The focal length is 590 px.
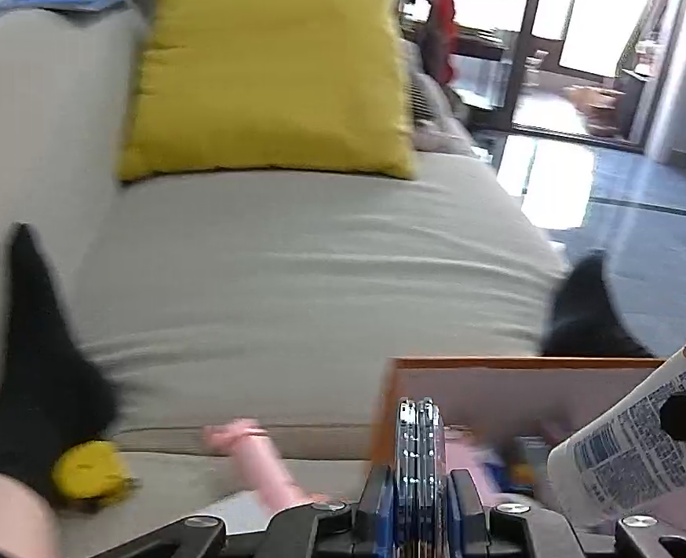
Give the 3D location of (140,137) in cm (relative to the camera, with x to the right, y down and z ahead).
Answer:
(-30.5, -21.4, 82.9)

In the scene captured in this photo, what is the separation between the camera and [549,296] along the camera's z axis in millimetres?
668

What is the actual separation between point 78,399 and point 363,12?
791mm

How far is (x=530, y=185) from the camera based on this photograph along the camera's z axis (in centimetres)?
224.4

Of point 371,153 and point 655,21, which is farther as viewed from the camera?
point 655,21

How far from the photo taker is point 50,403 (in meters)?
0.413

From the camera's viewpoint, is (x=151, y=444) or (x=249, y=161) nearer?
(x=151, y=444)

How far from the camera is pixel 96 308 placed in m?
0.572

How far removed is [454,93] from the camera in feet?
6.241

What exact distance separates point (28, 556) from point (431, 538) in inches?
11.18

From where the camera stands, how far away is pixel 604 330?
0.571 m

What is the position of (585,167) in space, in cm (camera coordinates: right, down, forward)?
(109.6, -53.3, 251.7)

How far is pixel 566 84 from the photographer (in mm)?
3471

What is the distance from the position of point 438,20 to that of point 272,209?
50.27 inches

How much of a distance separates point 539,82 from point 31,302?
140.47 inches

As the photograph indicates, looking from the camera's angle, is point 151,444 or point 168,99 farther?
point 168,99

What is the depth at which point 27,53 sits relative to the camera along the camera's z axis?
62.2 centimetres

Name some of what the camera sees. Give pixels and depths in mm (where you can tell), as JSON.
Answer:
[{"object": "pink bottle", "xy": [260, 459], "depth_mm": 364}, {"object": "round compact mirror", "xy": [419, 510]}, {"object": "tube", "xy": [649, 431], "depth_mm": 202}, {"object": "beige sofa", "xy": [304, 290], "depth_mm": 599}, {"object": "orange box", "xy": [578, 372], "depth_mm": 365}, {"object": "yellow tape measure", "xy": [88, 467], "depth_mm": 382}]
